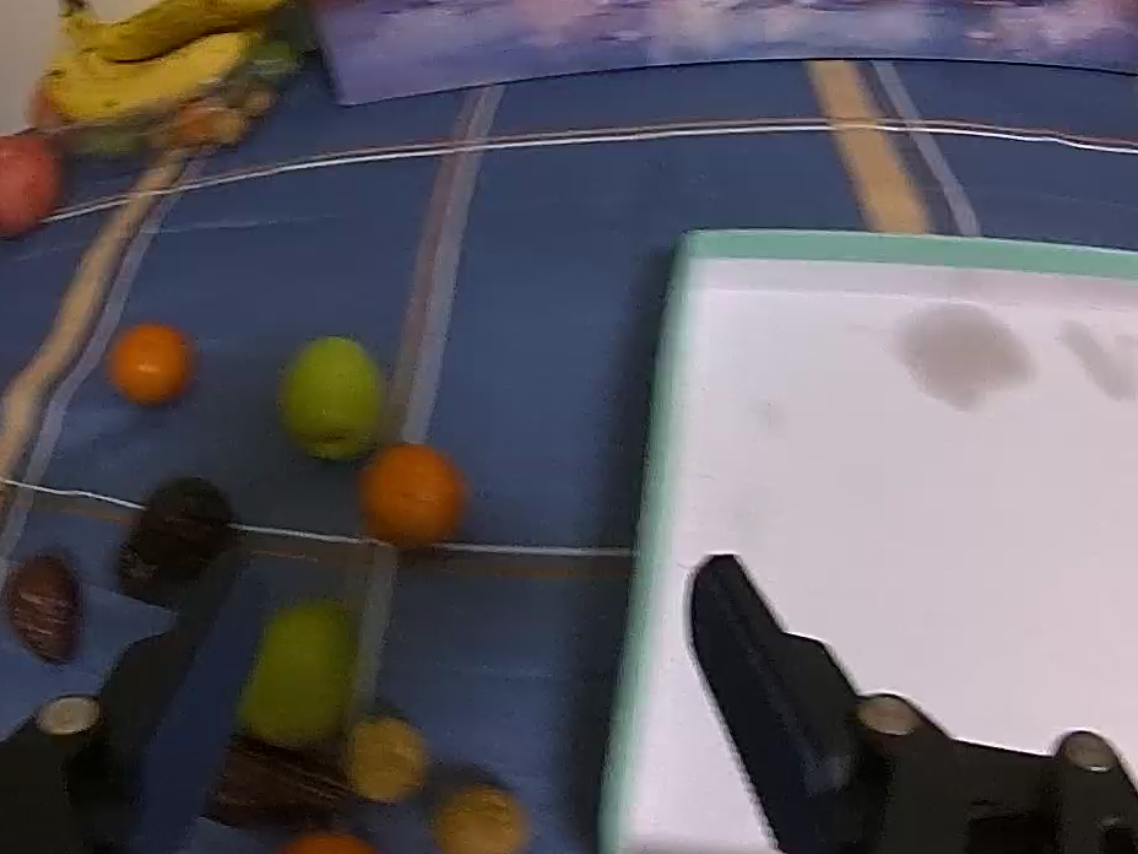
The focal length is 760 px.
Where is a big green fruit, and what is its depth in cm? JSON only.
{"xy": [334, 394], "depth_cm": 27.6}
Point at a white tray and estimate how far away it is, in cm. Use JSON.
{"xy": [1049, 488], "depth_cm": 20.4}
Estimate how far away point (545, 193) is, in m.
0.356
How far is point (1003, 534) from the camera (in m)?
0.201
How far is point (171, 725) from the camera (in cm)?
7.4
